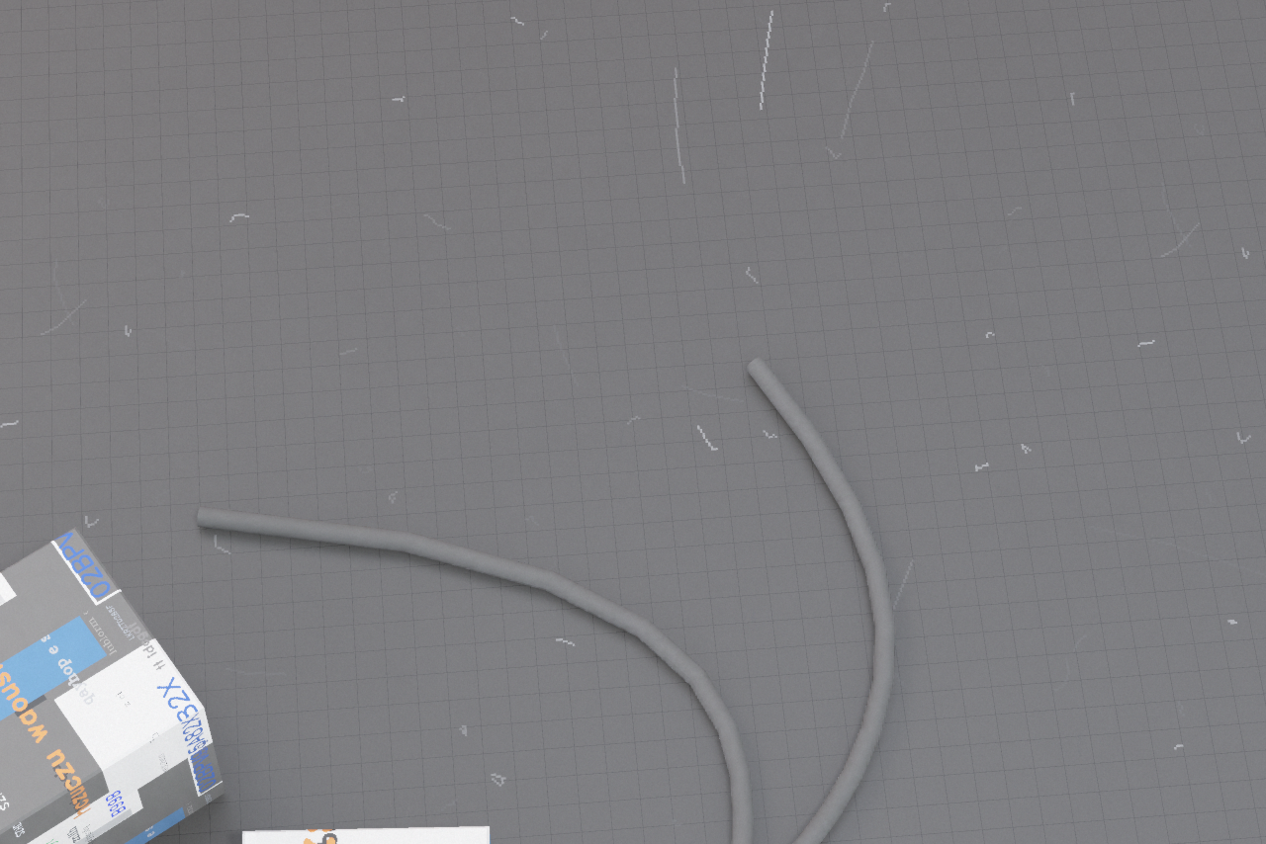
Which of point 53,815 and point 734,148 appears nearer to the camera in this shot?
point 53,815

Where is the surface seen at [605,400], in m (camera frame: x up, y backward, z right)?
(0.007, -1.066, -0.009)

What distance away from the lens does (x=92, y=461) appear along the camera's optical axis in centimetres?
105.3

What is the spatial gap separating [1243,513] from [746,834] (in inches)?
7.63

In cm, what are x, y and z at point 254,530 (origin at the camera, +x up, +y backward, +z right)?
(-3.4, -103.8, -11.8)

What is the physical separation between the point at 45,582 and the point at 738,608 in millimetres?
215

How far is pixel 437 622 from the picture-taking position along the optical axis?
102.9 cm

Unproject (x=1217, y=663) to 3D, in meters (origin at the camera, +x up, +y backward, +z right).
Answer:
(-0.074, -1.026, 0.179)

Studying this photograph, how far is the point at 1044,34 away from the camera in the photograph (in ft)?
3.726

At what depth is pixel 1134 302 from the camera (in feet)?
3.563

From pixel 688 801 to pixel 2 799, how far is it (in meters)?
0.206

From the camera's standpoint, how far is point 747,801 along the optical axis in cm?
99.6

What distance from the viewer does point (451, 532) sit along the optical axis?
104.3 cm

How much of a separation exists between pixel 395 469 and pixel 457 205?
10.0cm

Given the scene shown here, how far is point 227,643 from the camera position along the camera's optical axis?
1024 millimetres

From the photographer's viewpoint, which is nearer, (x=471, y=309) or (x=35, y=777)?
(x=35, y=777)

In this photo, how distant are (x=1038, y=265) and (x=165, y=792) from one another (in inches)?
13.17

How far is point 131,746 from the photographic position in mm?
937

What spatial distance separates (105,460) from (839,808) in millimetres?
257

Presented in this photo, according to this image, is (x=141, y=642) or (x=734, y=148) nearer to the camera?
(x=141, y=642)

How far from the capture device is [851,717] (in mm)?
1016
